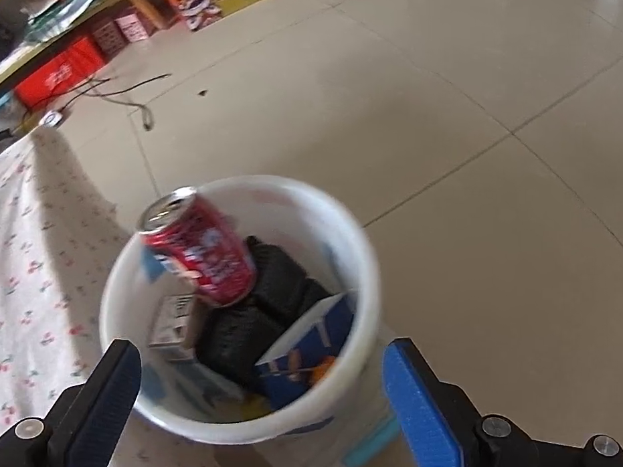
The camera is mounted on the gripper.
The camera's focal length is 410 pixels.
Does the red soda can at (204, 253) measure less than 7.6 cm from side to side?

yes

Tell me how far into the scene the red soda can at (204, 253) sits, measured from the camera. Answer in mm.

271

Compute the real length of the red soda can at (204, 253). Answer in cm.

9.3

